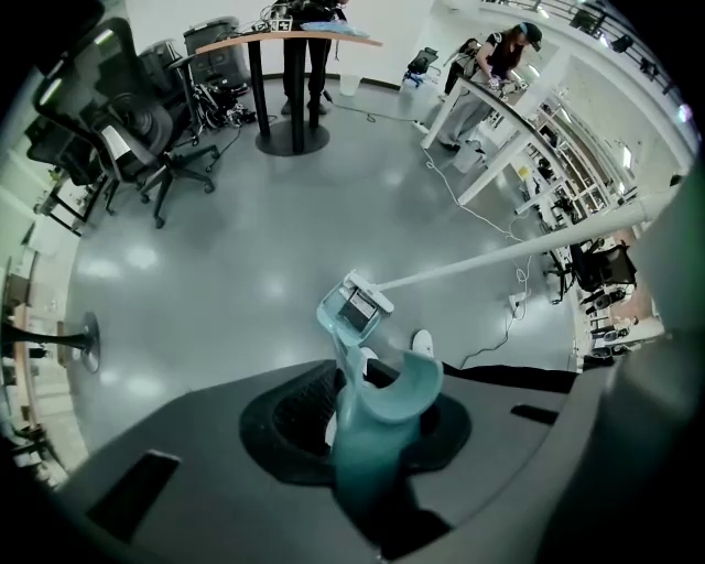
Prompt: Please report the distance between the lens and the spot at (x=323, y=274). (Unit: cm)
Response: Approx. 80.8 centimetres.

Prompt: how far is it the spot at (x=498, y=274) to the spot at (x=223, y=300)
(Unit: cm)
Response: Approx. 181.3 centimetres.

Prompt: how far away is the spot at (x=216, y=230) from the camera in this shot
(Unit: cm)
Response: Approx. 75.5 centimetres.

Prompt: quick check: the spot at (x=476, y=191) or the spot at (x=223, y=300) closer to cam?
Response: The spot at (x=223, y=300).

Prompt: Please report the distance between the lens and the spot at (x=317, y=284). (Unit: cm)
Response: Approx. 79.0 centimetres.

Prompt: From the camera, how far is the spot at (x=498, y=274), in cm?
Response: Approx. 106.6 centimetres.

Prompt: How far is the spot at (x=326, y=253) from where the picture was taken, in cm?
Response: Approx. 84.1 centimetres.

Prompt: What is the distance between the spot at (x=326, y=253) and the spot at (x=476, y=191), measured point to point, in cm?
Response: Approx. 121.0 centimetres.

